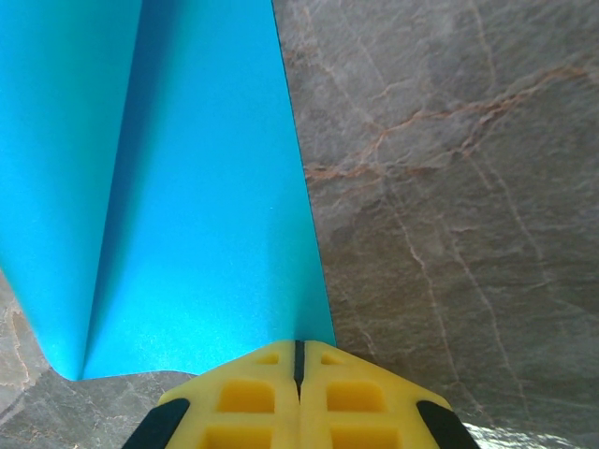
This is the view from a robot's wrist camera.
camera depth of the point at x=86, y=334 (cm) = 14
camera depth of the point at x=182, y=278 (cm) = 10
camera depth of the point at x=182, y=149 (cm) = 9
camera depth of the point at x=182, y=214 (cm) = 9
